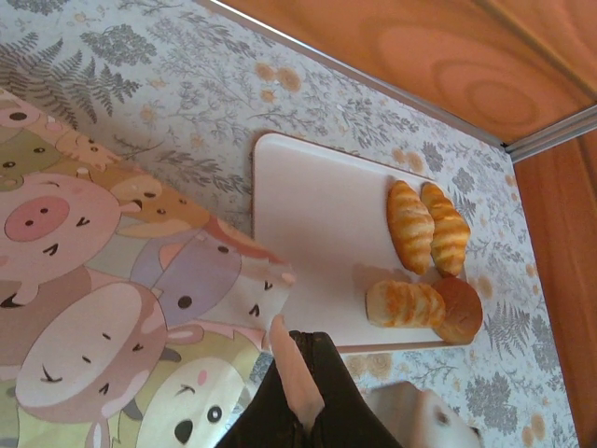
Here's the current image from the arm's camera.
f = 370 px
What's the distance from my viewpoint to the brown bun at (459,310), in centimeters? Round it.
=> That's 50 cm.
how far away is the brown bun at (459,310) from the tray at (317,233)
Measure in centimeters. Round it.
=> The distance is about 23 cm.
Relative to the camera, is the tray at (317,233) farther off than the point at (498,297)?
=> no
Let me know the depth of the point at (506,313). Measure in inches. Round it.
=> The point at (506,313) sits about 25 in away.
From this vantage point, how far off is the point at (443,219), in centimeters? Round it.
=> Estimated at 56 cm.
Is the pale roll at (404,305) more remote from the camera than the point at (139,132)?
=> yes
